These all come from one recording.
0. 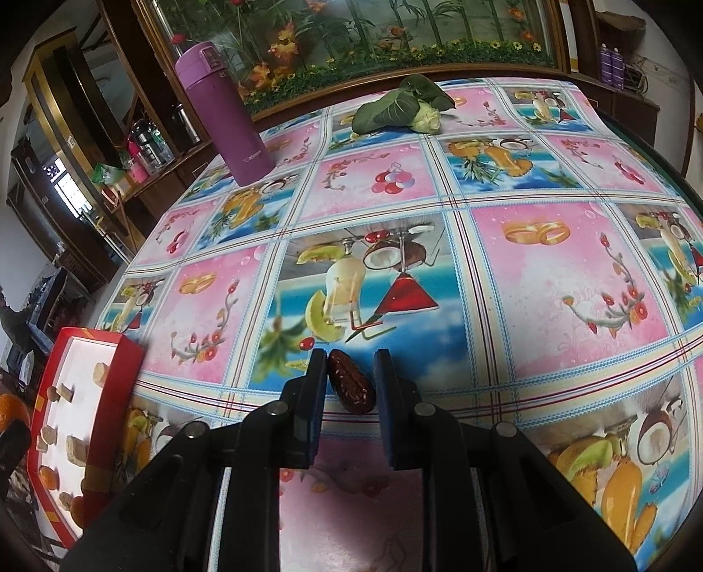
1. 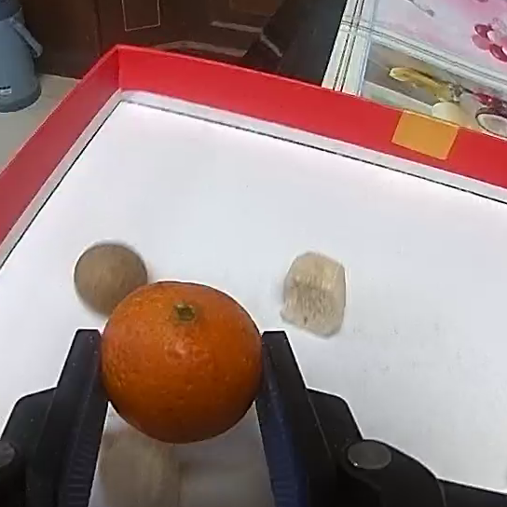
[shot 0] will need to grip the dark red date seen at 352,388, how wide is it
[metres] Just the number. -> 0.016
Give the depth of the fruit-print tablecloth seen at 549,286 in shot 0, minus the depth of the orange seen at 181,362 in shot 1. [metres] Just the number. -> 0.024
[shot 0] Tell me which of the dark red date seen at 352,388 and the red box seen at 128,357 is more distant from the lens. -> red box
